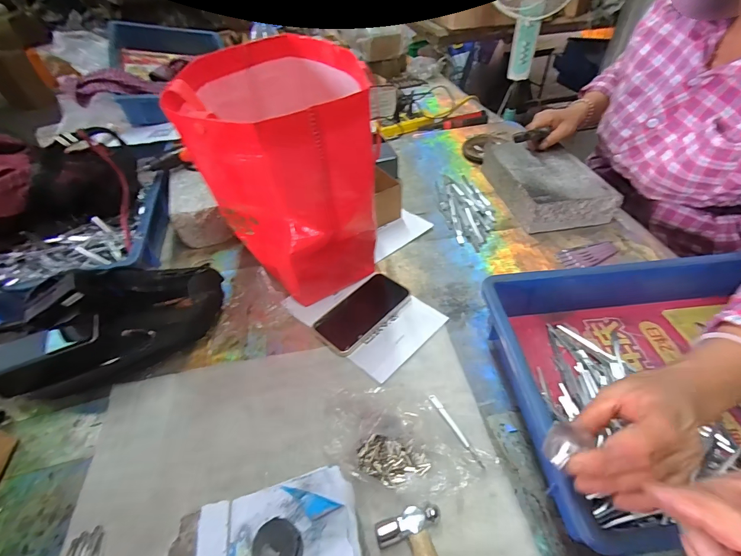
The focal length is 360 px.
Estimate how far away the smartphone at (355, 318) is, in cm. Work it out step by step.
Edges: (326, 342), (398, 282)
True size across the line of sight ~ 14.1 cm
Size in the image = sqrt((398 - 326)**2 + (342 - 282)**2) = 94 px
Distance = focal length * true size / size in the image = 360 * 14.1 / 94 = 54.0 cm
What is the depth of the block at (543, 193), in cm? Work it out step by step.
Edges: (492, 144), (589, 226)
True size across the line of sight ~ 24.8 cm
Size in the image = sqrt((589 - 492)**2 + (226 - 144)**2) = 127 px
Distance = focal length * true size / size in the image = 360 * 24.8 / 127 = 70.3 cm
